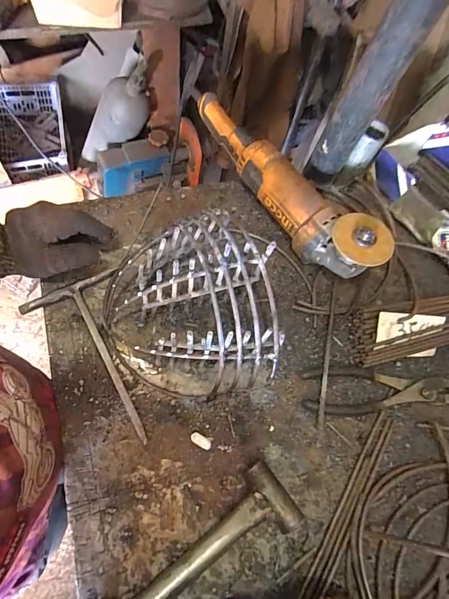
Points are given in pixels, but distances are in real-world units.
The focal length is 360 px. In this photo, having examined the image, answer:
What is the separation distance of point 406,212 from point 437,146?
0.413ft

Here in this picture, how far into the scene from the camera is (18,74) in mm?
1629

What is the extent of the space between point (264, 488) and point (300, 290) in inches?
10.33

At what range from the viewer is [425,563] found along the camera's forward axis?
0.399 m

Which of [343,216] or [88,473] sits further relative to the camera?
[343,216]

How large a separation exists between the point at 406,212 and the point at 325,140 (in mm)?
193

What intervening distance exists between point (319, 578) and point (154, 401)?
0.250 m

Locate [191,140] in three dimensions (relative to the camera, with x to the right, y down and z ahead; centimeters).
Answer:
(-13.4, -55.6, 127.8)

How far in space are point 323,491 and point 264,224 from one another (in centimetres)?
37.0

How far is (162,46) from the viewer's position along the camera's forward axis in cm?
106.3

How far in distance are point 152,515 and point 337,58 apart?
125.7 cm

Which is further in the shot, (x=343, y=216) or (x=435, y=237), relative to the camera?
(x=435, y=237)

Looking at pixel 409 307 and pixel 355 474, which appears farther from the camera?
pixel 409 307

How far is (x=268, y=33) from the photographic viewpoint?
2.742ft

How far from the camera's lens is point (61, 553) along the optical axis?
3.362 ft

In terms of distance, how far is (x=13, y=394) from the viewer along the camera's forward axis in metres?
0.298

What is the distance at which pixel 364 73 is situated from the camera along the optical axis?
0.430 metres

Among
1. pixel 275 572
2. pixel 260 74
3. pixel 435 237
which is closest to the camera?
pixel 275 572

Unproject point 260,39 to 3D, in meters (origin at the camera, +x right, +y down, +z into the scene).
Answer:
(0.070, -0.588, 0.851)

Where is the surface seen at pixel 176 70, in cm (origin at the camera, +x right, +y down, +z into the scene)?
(-16.4, -70.7, 112.9)

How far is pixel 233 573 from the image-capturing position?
363 mm

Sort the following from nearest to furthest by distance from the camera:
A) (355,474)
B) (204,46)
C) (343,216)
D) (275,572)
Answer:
(275,572) < (355,474) < (343,216) < (204,46)

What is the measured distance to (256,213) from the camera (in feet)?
1.866
